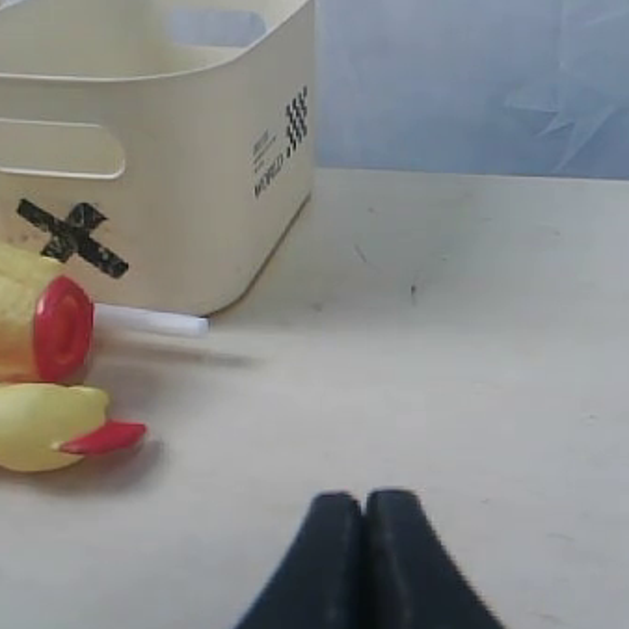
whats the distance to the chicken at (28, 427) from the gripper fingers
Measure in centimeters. 30 centimeters
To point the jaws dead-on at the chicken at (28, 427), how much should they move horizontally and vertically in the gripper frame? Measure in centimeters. left by 14 centimeters, then down by 11 centimeters
